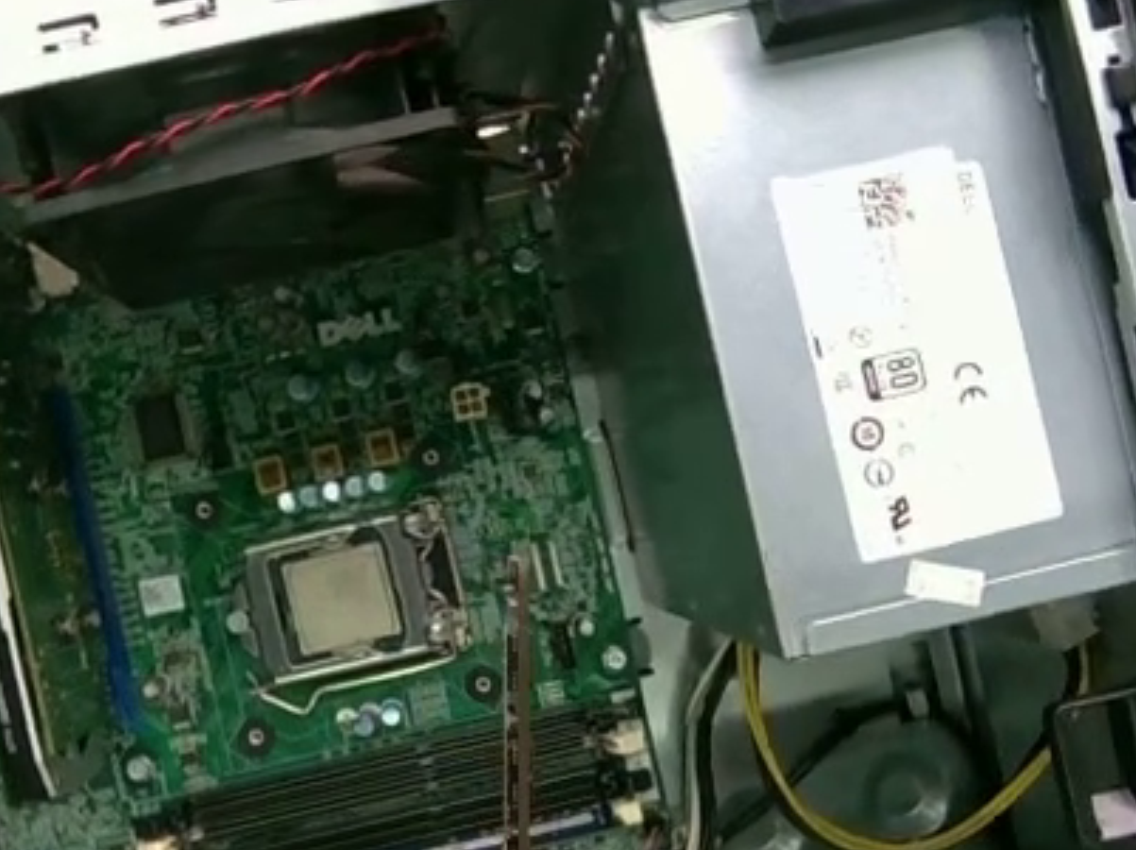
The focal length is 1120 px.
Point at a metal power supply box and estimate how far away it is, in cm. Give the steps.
Pixel: (842, 298)
Opposite edges: (791, 54), (920, 629)
Apparent size = √((920 - 791)² + (629 - 54)²) = 589 px
True size ≈ 11.8 cm
Distance from the camera = focal length × true size / apparent size = 1120 × 11.8 / 589 = 22.4 cm
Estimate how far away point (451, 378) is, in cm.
36.3
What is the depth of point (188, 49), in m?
0.205
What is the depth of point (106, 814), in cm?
35.9
